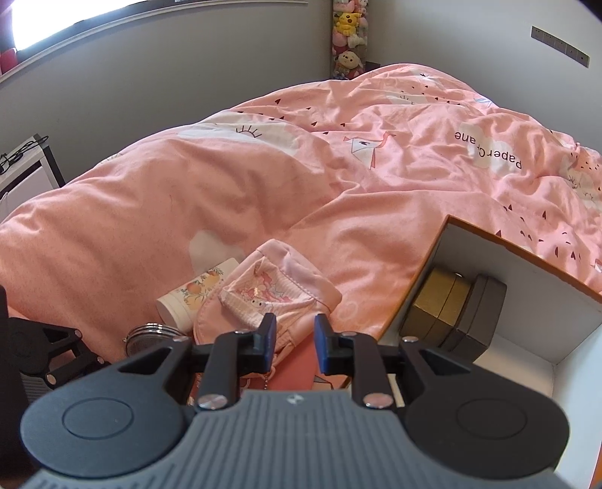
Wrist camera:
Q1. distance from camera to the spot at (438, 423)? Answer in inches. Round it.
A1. 2 in

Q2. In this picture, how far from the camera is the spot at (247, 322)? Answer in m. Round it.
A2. 0.21 m

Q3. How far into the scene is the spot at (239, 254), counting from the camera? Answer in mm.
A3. 320 mm

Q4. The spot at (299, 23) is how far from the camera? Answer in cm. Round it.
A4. 136 cm

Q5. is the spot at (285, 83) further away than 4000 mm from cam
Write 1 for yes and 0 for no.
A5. 0

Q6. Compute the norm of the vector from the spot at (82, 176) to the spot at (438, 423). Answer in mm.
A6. 364 mm

